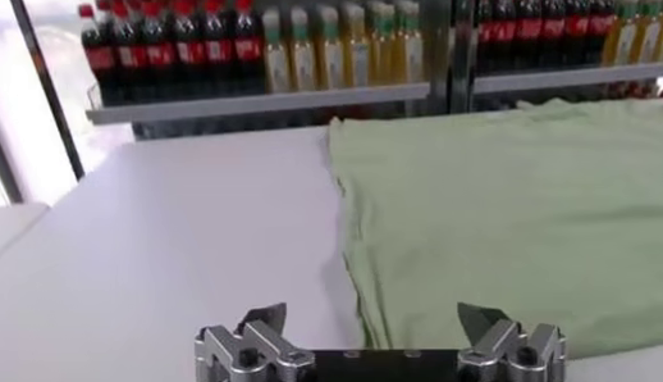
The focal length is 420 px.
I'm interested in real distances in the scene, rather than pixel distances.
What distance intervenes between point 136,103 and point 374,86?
0.616m

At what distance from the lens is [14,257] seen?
37.5cm

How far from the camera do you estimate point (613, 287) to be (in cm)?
28.7

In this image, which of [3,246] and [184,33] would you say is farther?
[184,33]

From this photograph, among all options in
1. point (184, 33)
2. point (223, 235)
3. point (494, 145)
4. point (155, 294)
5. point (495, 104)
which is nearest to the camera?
point (155, 294)

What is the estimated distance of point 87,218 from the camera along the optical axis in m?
0.429

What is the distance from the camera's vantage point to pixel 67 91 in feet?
5.085

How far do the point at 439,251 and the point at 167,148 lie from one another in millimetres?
423

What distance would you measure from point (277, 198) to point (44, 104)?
1.632 metres

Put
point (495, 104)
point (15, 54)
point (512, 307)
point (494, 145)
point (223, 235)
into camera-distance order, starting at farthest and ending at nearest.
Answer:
point (15, 54)
point (495, 104)
point (494, 145)
point (223, 235)
point (512, 307)

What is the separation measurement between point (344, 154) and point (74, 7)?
1.327 m

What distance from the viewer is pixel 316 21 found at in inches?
43.31

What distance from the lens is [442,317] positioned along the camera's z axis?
275 millimetres

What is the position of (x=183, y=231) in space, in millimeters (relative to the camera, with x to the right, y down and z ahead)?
(-137, 38, 397)

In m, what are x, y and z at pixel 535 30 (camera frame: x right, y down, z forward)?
(0.557, -0.437, 1.129)

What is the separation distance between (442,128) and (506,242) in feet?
0.931

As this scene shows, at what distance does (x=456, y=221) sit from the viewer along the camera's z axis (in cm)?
38.0

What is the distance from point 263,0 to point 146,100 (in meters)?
0.488

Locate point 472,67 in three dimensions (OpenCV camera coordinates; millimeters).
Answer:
(355, -308, 1044)

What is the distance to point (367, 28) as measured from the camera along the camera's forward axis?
1132mm

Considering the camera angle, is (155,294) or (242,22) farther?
(242,22)

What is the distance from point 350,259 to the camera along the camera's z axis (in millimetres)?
334

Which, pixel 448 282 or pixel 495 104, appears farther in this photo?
pixel 495 104
